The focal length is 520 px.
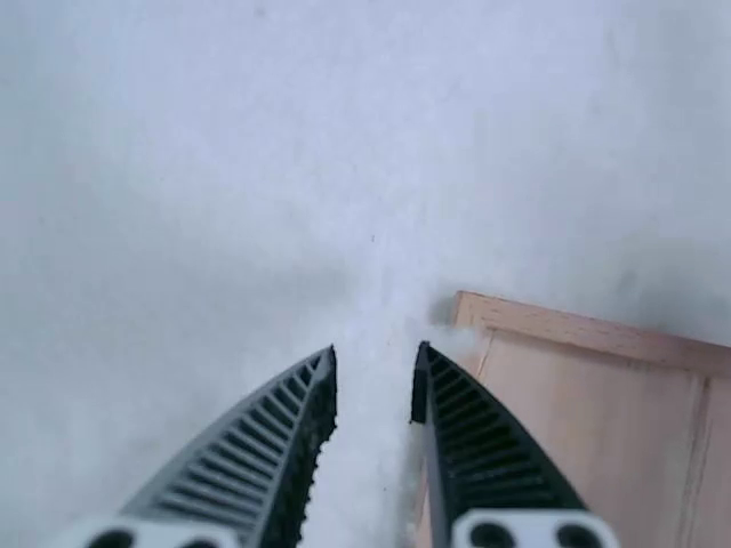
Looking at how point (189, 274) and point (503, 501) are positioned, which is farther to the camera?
point (189, 274)

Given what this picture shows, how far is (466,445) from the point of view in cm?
9.9

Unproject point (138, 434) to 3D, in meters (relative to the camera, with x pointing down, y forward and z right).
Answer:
(0.048, 0.150, -0.062)

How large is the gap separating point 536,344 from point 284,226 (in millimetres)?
82

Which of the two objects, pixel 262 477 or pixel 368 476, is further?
pixel 368 476

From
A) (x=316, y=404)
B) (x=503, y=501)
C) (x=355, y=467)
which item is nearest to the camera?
(x=503, y=501)

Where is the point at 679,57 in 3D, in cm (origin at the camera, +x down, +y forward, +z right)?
(-6.7, 16.4, 10.3)

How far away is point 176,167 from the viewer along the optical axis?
155 millimetres

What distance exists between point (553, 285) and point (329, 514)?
94 mm

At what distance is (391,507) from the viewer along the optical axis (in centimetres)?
15.1

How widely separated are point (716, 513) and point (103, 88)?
0.22m

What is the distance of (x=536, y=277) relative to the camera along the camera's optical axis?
0.16 metres

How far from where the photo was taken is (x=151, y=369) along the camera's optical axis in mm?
151

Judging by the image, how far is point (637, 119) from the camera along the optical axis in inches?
6.41

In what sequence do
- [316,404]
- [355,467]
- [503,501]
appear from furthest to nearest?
[355,467] > [316,404] > [503,501]

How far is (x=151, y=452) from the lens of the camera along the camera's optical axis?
149mm

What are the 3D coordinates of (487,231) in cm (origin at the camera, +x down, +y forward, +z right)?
(-1.1, 15.8, 4.1)

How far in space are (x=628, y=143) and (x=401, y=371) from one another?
10.0 cm

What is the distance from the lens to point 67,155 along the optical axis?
154 mm

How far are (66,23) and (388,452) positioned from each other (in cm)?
16.0

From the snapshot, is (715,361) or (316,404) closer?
(316,404)

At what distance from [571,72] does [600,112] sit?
1.5 cm

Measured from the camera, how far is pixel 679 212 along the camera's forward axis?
0.16 meters
